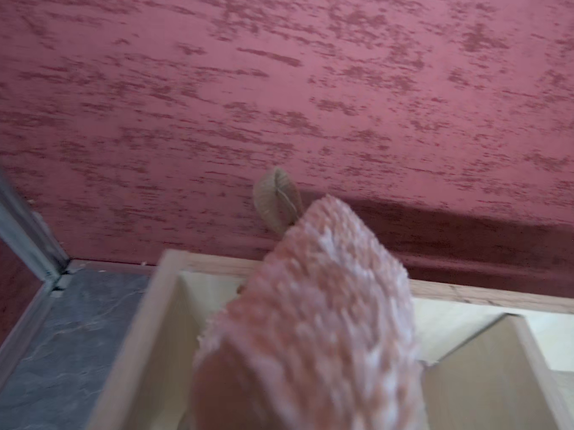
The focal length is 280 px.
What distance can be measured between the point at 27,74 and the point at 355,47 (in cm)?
34.7

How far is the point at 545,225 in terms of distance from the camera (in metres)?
0.44

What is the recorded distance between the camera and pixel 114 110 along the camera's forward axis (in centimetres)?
36.1

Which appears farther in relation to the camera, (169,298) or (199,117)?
(199,117)

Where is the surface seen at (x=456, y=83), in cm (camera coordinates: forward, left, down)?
(29.3, -18.9, -13.7)

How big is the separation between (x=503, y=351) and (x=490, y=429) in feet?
0.15

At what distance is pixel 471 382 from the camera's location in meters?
0.17

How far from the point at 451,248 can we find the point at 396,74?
0.35 meters

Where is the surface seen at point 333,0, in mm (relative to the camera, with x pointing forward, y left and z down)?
(255, -43, -183)

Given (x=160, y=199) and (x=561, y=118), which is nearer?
(x=561, y=118)

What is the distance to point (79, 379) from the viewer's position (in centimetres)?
44.2

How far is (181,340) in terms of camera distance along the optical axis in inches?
6.09

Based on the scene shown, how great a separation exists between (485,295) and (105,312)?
1.788ft

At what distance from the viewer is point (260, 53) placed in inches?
11.62

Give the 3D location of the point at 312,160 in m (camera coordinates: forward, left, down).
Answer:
(0.386, -0.038, -0.069)

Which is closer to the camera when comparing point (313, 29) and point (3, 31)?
point (313, 29)

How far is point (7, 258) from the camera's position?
1.641 feet

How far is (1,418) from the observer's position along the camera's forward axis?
0.41m

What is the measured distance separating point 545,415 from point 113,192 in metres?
0.52

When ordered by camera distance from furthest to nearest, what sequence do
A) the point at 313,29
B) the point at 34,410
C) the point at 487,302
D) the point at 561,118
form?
the point at 34,410 > the point at 561,118 > the point at 313,29 > the point at 487,302

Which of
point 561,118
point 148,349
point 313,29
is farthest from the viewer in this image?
point 561,118

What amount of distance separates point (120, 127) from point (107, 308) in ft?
0.95

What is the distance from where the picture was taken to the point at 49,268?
0.55 metres
